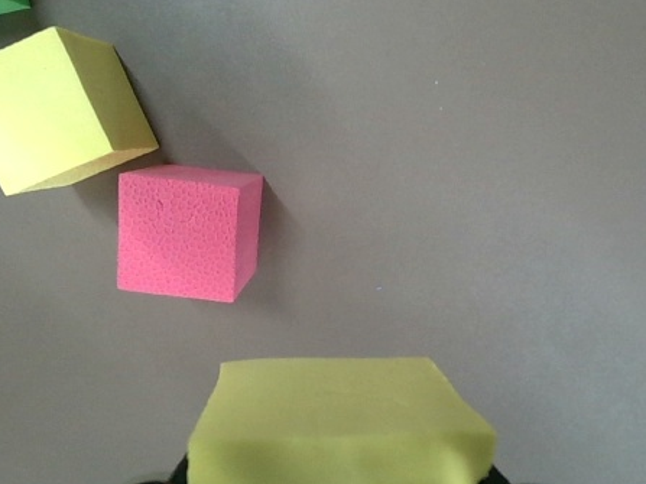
The point at column 29, row 198 lies at a distance from the yellow foam cube at column 336, row 478 of about 30.8 cm.
The Euclidean distance from the point at column 311, row 52 to the point at column 507, row 129 measures 12.2 cm.
The front-to-back separation from the yellow foam cube at column 336, row 478 back to the point at column 29, row 198 is 24.1 cm.
In camera coordinates, the point at column 242, row 166 has a depth of 33.9 cm.
The distance from the camera to the point at column 12, row 431 is 38.7 cm.
The point at column 54, row 58 is at a depth of 27.4 cm.
The distance between the lens and the point at column 507, row 129 is 32.2 cm.
